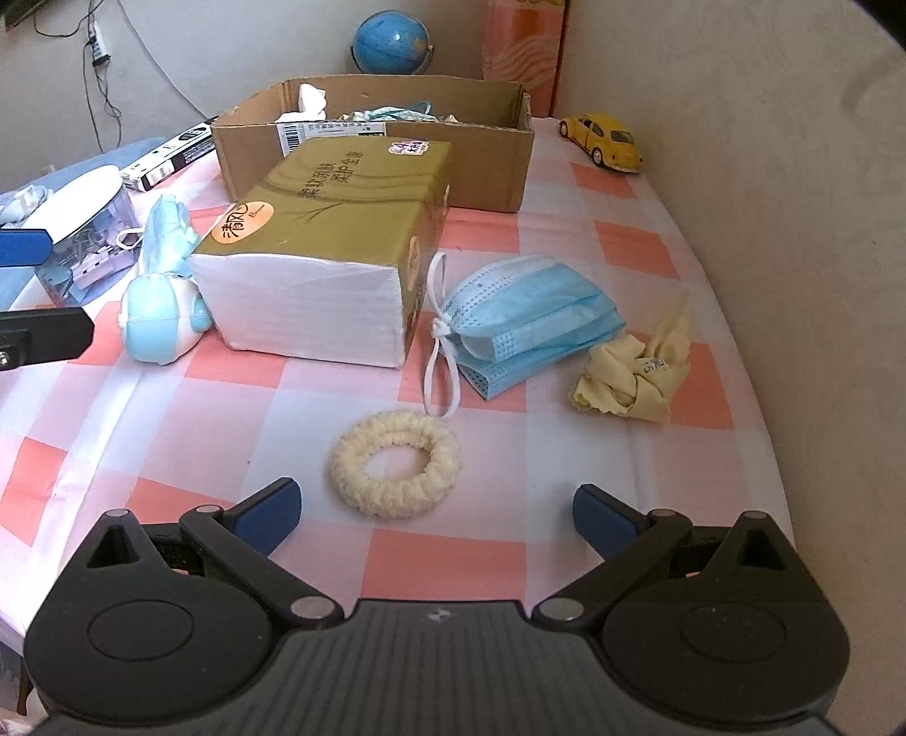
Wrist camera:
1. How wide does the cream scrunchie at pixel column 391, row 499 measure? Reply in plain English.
That'd be about 4.8 centimeters.
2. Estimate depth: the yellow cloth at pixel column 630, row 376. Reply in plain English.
That's 15.8 centimeters.
